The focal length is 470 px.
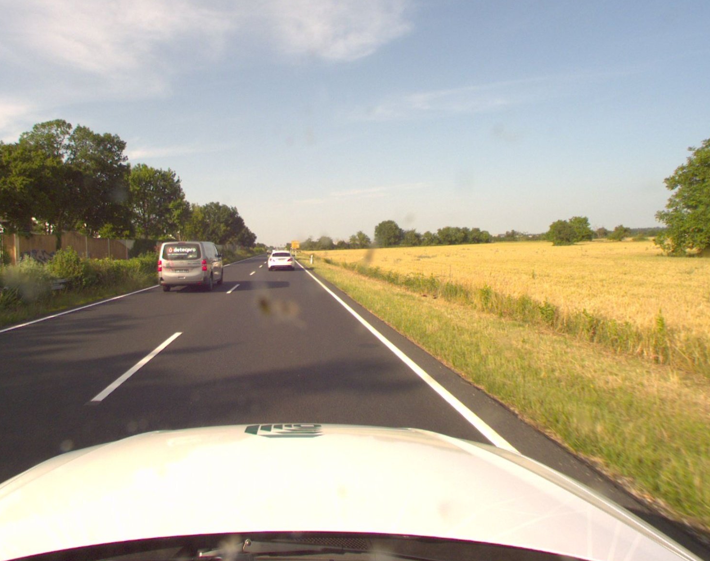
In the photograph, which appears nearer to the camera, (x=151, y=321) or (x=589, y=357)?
(x=589, y=357)

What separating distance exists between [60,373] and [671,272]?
91.8ft

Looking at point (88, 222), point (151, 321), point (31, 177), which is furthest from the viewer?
point (88, 222)

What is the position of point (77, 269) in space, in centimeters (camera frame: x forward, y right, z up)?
(1460, -955, 33)

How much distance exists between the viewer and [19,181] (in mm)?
32718

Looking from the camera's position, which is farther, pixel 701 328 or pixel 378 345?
pixel 701 328

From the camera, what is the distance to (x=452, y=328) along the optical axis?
926cm

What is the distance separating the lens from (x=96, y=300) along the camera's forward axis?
46.4ft

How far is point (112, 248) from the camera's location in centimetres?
4918

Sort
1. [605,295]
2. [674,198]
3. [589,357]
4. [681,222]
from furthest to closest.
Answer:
[674,198]
[681,222]
[605,295]
[589,357]

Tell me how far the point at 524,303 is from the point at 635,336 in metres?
4.35

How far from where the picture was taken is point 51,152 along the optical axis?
4439 cm

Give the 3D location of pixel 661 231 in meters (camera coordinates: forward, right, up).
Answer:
(44.41, 25.07, 4.27)

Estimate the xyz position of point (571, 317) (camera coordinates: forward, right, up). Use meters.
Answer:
(13.00, 5.25, -0.88)

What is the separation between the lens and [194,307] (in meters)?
12.2

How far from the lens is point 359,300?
1366 cm

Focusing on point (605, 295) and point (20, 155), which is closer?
point (605, 295)

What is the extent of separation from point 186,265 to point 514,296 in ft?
34.6

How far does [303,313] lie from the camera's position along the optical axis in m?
11.1

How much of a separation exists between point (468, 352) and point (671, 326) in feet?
17.7

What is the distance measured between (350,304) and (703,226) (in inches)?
1491

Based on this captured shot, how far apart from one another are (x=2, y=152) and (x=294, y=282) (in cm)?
3497

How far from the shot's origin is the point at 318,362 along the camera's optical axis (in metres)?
6.48
